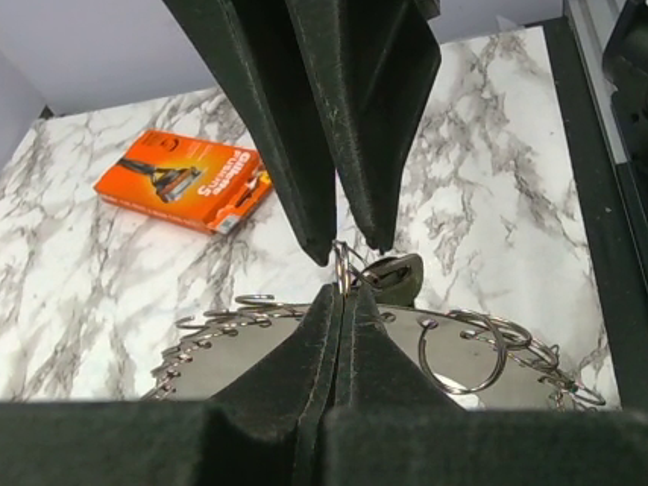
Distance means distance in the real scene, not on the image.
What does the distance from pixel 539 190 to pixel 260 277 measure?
0.263 metres

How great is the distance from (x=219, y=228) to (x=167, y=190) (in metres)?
0.091

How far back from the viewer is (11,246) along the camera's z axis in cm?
70.6

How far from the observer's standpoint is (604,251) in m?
0.455

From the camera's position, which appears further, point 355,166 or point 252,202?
point 252,202

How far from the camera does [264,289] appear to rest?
1.777ft

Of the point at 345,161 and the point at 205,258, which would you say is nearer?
the point at 345,161

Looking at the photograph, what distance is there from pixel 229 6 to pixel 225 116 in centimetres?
59.3

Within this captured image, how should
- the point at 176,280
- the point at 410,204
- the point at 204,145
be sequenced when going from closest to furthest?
the point at 410,204, the point at 176,280, the point at 204,145

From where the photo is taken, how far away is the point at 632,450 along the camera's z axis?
31mm

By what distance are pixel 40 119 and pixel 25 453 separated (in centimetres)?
95.5

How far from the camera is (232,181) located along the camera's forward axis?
24.26 inches

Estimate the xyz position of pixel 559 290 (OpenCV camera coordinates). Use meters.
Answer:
(0.181, 0.037, 0.444)

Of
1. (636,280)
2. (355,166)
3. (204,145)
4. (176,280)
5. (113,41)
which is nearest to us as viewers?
(355,166)

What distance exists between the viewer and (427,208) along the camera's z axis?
21.19 inches

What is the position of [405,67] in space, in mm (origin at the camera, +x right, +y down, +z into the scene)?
(27, -57, 190)

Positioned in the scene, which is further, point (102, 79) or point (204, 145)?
point (102, 79)

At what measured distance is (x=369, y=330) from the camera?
0.113 meters

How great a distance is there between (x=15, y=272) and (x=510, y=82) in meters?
0.571

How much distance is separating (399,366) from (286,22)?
121 mm

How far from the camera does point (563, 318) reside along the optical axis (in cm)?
42.8

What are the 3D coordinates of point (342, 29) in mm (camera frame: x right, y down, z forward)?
(5, -56, 153)

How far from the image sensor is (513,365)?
0.165 metres
